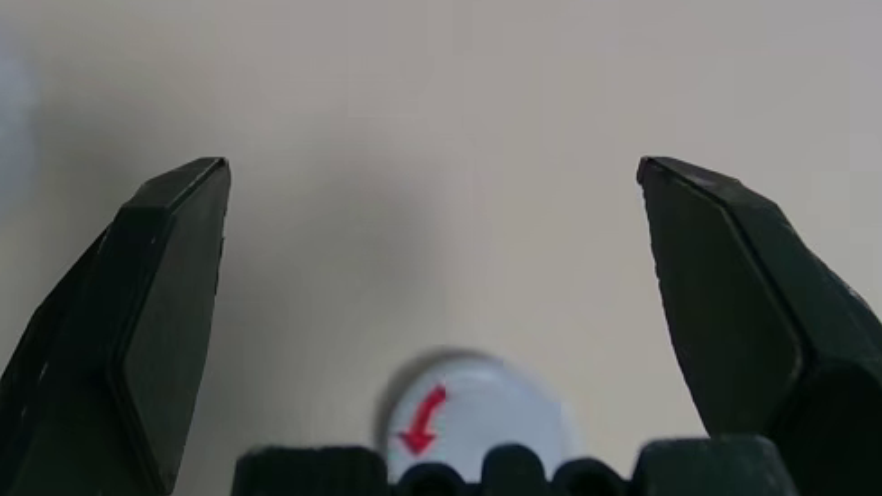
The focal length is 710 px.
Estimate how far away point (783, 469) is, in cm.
6.0
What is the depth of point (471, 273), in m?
0.206
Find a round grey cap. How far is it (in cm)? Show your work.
Pixel: (471, 419)
Edges: (379, 416), (567, 416)
Apparent size = 567 - 379 = 188 px
True size ~ 5.0 cm
Depth = focal length * true size / apparent size = 710 * 5.0 / 188 = 18.9 cm
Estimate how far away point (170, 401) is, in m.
0.094
